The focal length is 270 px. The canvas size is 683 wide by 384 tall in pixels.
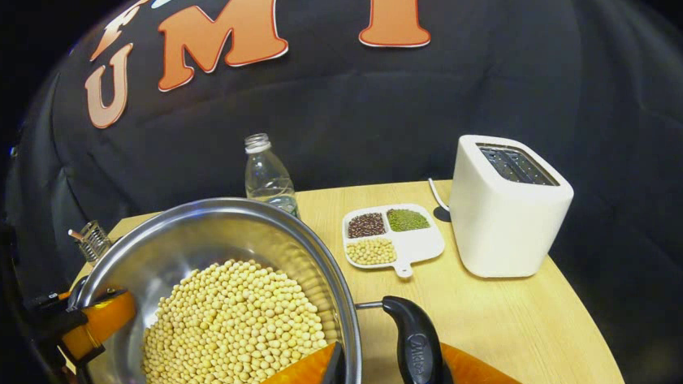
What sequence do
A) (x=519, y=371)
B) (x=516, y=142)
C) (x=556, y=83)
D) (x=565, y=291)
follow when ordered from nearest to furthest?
(x=519, y=371) < (x=565, y=291) < (x=516, y=142) < (x=556, y=83)

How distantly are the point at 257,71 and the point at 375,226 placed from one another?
47.9cm

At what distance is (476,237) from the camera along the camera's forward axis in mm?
284

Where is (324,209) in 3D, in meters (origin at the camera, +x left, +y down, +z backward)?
(0.036, 0.042, -0.545)

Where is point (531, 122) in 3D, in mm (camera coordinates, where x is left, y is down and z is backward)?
(-490, -237, -543)

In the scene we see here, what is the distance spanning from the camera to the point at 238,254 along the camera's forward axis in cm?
24.0

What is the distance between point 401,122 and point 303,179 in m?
0.301

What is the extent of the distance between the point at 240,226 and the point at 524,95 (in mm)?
696

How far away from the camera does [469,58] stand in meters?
0.488

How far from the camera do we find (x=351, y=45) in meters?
0.501

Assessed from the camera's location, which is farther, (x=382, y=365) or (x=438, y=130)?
(x=438, y=130)

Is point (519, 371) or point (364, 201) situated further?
point (364, 201)

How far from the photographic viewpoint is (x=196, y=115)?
1.847ft

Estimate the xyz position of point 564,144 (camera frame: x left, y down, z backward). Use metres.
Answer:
(-0.619, -0.191, -0.538)

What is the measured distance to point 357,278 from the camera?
344 mm

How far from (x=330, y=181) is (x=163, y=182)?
0.510m

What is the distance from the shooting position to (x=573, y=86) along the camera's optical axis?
17.51 inches

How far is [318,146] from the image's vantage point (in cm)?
64.3

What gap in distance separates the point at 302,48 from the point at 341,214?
43.4 centimetres

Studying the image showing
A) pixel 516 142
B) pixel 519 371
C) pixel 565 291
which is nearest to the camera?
pixel 519 371

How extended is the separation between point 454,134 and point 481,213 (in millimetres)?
409

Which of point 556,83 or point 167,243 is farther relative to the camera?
point 556,83

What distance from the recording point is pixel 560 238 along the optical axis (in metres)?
0.569
